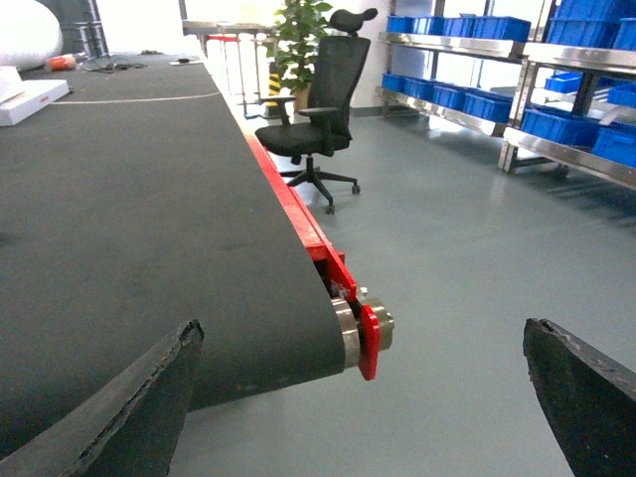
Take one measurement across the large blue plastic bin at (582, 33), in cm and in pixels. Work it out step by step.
Physical span ≈ 13.3 cm
Opposite edges: (582, 45), (583, 21)
Apparent span = √((583 - 582)² + (45 - 21)²) = 24 px
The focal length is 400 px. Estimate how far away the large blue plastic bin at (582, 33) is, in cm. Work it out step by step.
Depth = focal length · physical span / apparent span = 400 · 13.3 / 24 = 221.7 cm
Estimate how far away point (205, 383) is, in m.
0.398
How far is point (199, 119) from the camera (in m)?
1.191
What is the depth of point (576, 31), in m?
2.310
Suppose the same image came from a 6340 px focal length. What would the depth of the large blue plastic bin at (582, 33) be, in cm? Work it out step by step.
Depth = focal length · physical span / apparent span = 6340 · 13.3 / 24 = 3513.4 cm
